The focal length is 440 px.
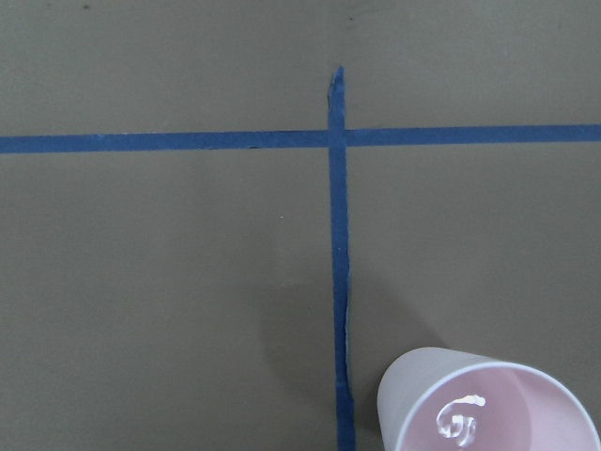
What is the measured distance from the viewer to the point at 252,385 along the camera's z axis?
23.8 cm

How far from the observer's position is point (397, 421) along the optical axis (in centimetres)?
17.9

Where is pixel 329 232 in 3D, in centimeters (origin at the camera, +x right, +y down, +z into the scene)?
(1.6, 0.2, 24.5)

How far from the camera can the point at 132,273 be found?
0.790 feet

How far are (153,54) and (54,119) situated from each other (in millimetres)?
67

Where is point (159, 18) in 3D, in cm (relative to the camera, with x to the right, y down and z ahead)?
(-8.2, -12.1, 25.1)

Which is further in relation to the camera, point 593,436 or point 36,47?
point 36,47

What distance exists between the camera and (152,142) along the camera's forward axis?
0.246 m

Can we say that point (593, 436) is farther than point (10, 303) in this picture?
No

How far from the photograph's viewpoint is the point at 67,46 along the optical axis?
24.9cm

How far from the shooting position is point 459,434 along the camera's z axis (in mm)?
234

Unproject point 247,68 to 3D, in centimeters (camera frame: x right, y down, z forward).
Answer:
(-3.1, -9.2, 25.0)

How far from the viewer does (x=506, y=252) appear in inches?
9.68

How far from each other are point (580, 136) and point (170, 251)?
0.243 meters

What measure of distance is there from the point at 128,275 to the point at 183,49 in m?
0.132

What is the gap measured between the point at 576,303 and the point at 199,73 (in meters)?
0.249

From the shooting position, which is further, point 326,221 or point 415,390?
point 326,221

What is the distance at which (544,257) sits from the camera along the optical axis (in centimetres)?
24.6

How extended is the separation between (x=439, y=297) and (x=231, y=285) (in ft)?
0.379

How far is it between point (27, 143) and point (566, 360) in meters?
0.325

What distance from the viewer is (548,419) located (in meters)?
0.193
